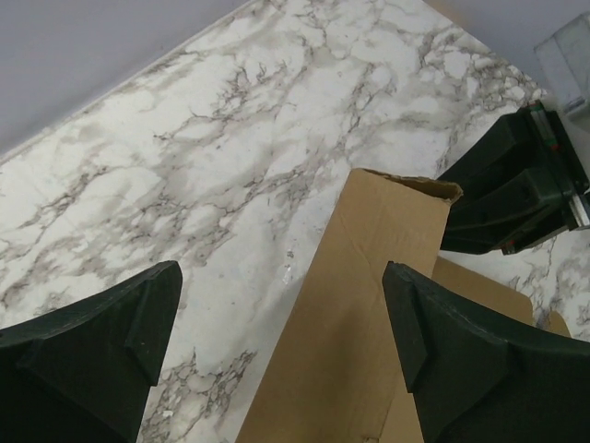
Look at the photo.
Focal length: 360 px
What side-to-side motion aligns the claw with the box at pixel <333, 387>? Roughly is fine. Reply in plain English.
Close to 2 cm to the right.
